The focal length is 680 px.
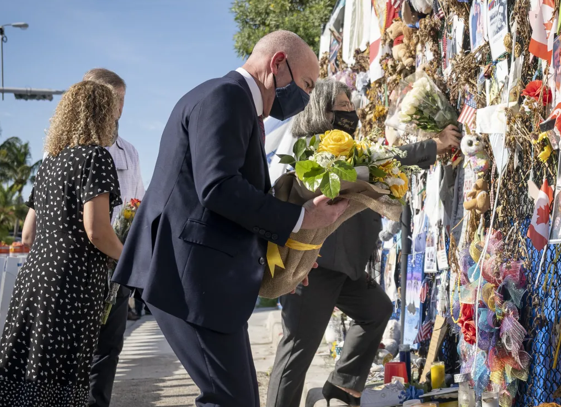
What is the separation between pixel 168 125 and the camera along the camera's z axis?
2594mm

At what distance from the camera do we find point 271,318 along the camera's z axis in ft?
34.7

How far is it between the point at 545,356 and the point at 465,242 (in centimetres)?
106

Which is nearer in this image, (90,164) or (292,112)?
(292,112)

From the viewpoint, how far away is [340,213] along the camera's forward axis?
8.24 feet

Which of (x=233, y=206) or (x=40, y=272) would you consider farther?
(x=40, y=272)

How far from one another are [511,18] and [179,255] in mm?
2496

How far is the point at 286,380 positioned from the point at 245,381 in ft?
4.97

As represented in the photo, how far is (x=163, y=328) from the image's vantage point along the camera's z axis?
2.46m

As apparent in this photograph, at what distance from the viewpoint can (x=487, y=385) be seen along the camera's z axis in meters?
3.69

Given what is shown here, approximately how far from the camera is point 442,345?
4774 mm

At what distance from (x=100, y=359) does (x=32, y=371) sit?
3.31ft

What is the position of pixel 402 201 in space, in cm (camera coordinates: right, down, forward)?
(51, -1, 277)

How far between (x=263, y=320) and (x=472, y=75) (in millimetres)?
9151

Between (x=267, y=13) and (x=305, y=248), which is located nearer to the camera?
(x=305, y=248)

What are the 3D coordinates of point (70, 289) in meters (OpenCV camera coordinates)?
(-1.01, 0.42, 3.30)

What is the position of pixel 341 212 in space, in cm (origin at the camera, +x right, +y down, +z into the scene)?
(23, 3, 253)

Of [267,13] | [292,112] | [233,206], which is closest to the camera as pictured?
[233,206]

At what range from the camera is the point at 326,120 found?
4072mm

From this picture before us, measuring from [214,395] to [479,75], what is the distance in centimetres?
280

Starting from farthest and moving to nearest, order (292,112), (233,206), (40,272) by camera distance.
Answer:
(40,272)
(292,112)
(233,206)

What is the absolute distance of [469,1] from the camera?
4.51m

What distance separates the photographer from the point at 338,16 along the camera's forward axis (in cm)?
963
